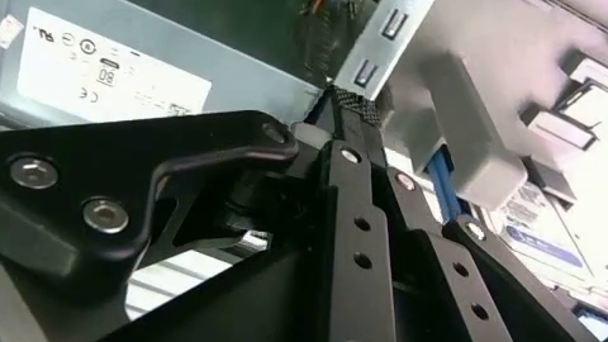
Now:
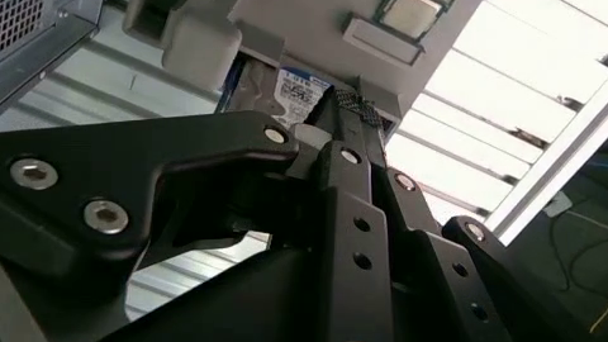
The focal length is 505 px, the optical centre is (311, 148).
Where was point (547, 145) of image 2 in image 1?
out of view
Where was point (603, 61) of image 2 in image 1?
out of view
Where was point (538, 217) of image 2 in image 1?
hidden
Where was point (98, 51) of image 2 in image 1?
hidden
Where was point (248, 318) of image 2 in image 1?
on the gripper
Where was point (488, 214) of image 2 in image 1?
out of view
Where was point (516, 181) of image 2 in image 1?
out of view
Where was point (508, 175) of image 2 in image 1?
out of view
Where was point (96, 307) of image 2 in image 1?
on the gripper
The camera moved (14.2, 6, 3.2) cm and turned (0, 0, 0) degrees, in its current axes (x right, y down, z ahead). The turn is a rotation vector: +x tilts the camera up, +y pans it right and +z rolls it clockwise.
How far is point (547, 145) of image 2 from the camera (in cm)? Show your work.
Same point in image 1: out of view, so can't triangulate
Depth by eye ≈ 41.0 cm
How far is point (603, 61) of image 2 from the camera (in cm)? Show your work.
Same point in image 1: out of view, so can't triangulate
Depth by eye ≈ 36.9 cm
